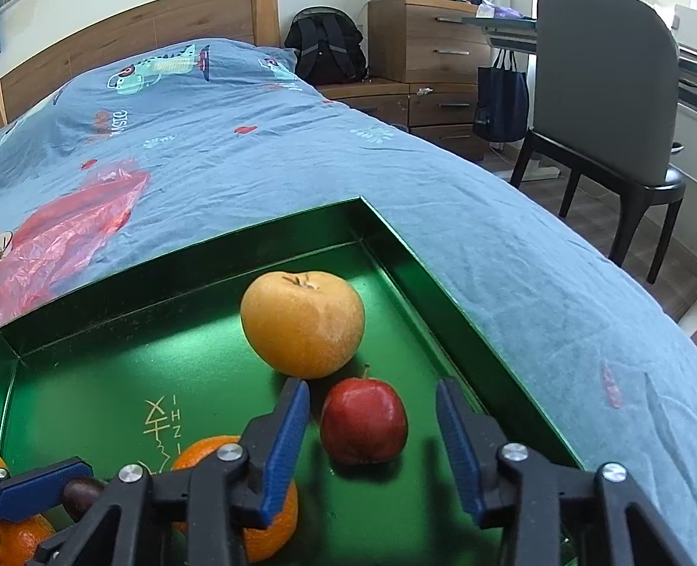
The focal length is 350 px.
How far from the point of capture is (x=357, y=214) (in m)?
0.221

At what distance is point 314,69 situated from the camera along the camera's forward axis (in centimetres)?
128.9

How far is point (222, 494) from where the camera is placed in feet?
0.201

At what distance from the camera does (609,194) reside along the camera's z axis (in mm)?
1281

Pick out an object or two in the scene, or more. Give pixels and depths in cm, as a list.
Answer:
- red apple (363, 419): 11.0 cm
- grey chair (601, 86): 53.7 cm
- tray (438, 301): 15.4 cm
- yellow pear-like fruit (302, 328): 13.0 cm

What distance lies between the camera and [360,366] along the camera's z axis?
6.30 inches

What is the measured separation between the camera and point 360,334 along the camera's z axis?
144 mm

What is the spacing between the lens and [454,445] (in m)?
0.086

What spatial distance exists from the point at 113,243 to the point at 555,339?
34.9 centimetres

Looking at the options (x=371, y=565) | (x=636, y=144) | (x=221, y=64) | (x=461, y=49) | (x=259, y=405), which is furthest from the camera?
(x=461, y=49)

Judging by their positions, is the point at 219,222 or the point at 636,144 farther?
the point at 636,144

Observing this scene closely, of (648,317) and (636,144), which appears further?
(636,144)

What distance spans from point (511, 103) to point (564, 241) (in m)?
1.329

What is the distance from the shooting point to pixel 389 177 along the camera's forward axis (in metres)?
0.314

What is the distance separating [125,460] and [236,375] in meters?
0.074

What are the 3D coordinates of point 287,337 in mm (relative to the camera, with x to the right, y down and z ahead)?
(-24, 21, 132)

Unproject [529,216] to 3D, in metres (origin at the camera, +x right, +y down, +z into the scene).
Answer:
(0.146, -0.056, 0.252)
